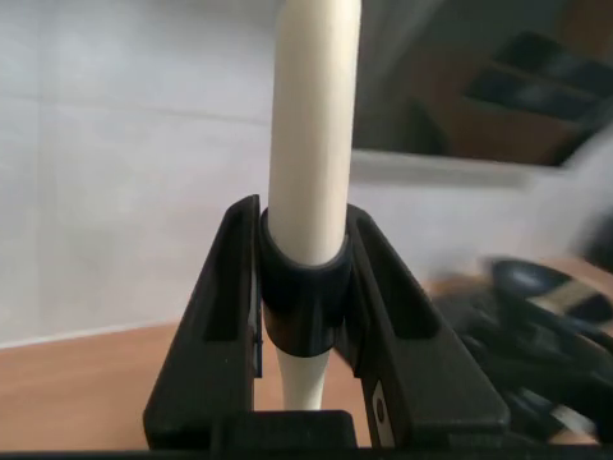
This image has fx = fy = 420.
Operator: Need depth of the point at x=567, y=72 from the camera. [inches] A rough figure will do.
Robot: It's 31 inches away.
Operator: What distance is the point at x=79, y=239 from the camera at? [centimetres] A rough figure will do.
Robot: Somewhere near 64 centimetres.
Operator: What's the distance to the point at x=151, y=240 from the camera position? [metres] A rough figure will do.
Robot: I'd say 0.72 metres.
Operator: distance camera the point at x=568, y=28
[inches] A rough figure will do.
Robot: Its depth is about 27 inches.
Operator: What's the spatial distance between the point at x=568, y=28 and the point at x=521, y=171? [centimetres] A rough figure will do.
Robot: ~55 centimetres
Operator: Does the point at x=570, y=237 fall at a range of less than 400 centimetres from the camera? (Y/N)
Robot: Y
